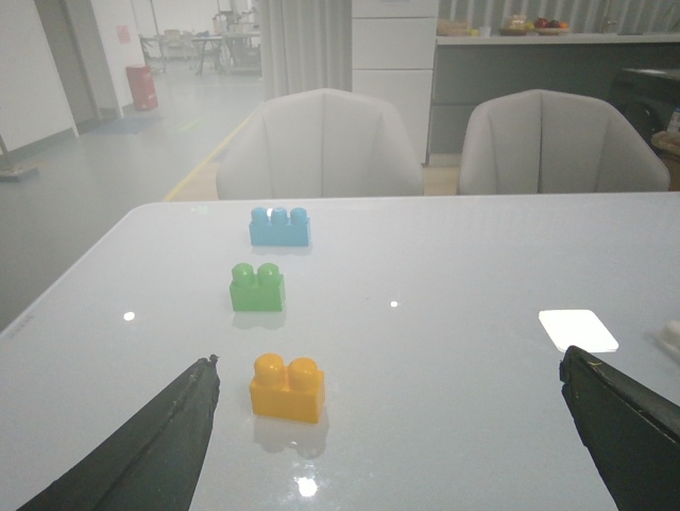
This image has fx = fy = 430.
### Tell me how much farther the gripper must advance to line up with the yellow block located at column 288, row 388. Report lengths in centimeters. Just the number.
19.5

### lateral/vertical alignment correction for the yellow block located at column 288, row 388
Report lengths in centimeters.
left 5.6 / down 22.0

